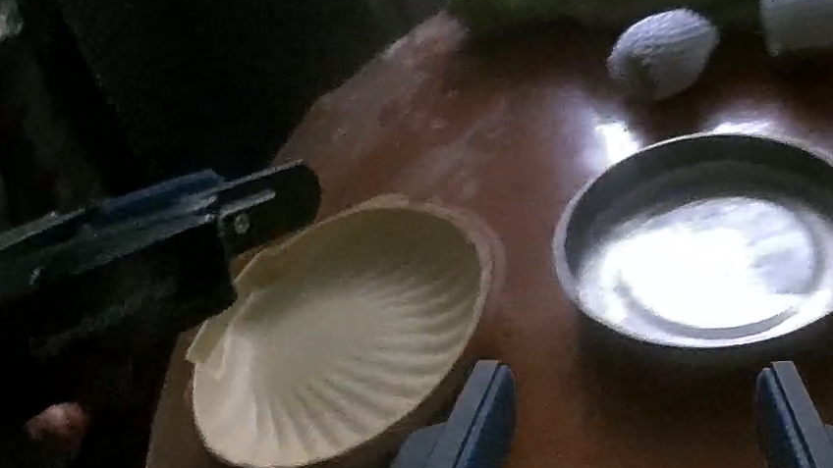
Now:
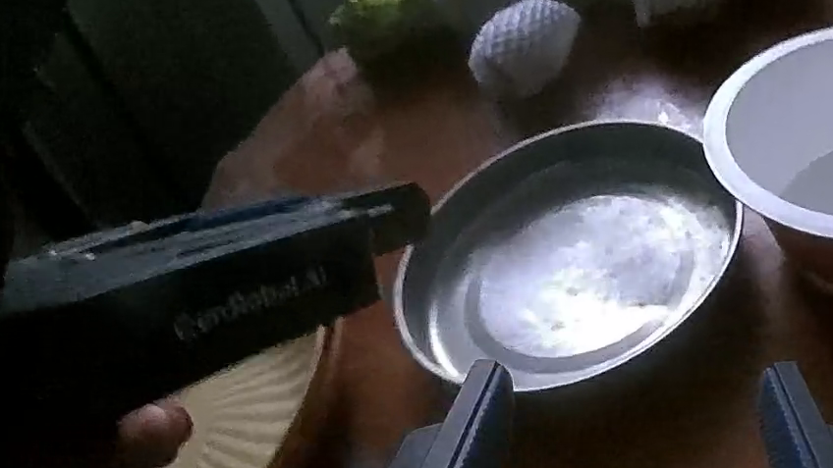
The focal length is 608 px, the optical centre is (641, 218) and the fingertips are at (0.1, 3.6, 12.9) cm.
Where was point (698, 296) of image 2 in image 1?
out of view
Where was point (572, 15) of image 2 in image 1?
[712, 32]
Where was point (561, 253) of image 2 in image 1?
[705, 240]
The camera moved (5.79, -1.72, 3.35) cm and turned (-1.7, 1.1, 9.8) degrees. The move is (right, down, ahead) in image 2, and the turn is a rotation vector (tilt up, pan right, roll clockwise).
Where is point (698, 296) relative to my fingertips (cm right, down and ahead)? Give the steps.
Same point in image 1: out of view, so can't triangulate
Depth ≈ 21.2 cm
Right of the camera = (x − centre x) × depth ÷ focal length = (698 − 641) × 21.2 ÷ 608 = 2.0 cm
Down from the camera = (y − centre y) × depth ÷ focal length = (296 − 218) × 21.2 ÷ 608 = 2.7 cm
From the fingertips = (right, down, depth) − fingertips = (2.0, 2.7, 21.2) − (0.1, 3.6, 12.9) = (1.9, -0.9, 8.3) cm
Between the fingers? no
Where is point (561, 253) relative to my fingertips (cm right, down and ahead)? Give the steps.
Same point in image 1: (705, 240)
Lens distortion: small
Without the rotation = (705, 240) rotated by (1.7, -1.1, -9.8) degrees = (695, 212)
Parallax in x = 695 − 561 = 134 px
Pixels from centre = 695 − 641 = 54 px
Depth = (focal length × move right − pixels from centre × move ahead) ÷ parallax = (608 × 5.79 − 54 × 3.35) ÷ 134 = (3520.32 − 180.9) ÷ 134 = 3339.42 ÷ 134 = 24.9 cm
Right of the camera = (x − centre x) × depth ÷ focal length = (561 − 641) × 24.9 ÷ 608 = -3.3 cm
Down from the camera = (y − centre y) × depth ÷ focal length = (253 − 218) × 24.9 ÷ 608 = 1.4 cm
From the fingertips = (right, down, depth) − fingertips = (-3.3, 1.4, 24.9) − (0.1, 3.6, 12.9) = (-3.4, -2.2, 12.0) cm
Between the fingers? no
